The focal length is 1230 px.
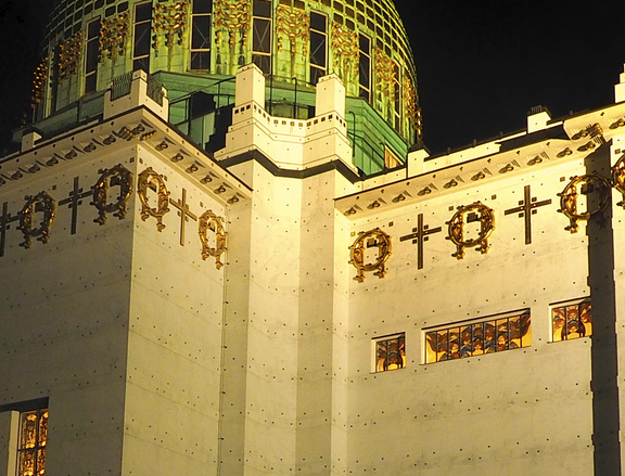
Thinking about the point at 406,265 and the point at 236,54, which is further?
the point at 236,54

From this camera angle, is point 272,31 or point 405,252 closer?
point 405,252

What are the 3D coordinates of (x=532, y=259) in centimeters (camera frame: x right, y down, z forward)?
(535, 53, 2960)

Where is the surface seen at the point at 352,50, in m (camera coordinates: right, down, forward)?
(1.36, -6.37, 41.87)

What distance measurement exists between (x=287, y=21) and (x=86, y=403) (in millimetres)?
17336

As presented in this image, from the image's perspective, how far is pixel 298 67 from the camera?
4022cm

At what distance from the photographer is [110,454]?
88.7 ft

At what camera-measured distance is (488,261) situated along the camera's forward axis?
30305 mm

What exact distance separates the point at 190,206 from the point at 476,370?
326 inches

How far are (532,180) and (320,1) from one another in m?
14.4

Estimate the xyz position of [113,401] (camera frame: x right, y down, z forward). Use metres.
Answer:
(-4.39, 3.63, 27.47)

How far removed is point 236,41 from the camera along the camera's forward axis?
40.0 m

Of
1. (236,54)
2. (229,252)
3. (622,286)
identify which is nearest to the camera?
(622,286)

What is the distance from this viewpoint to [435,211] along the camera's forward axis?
31.7 metres

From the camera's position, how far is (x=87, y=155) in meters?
30.6

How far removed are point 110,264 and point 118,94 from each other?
11.0 m

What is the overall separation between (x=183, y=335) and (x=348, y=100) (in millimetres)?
13274

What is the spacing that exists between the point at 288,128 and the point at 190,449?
10.1m

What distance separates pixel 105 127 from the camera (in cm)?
2998

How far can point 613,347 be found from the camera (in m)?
27.6

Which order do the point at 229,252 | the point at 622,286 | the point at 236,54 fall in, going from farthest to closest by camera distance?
1. the point at 236,54
2. the point at 229,252
3. the point at 622,286

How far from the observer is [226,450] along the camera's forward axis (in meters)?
30.0
